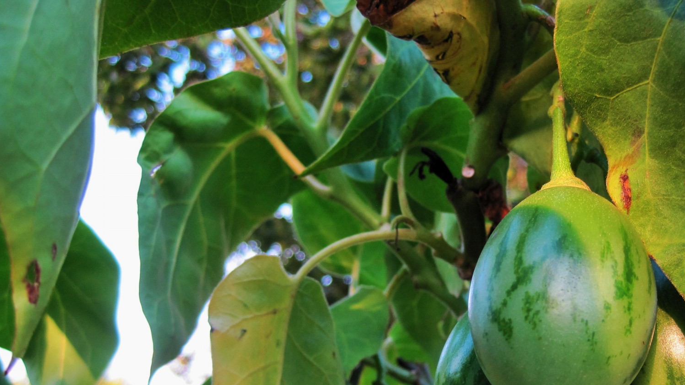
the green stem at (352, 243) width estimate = 4 mm
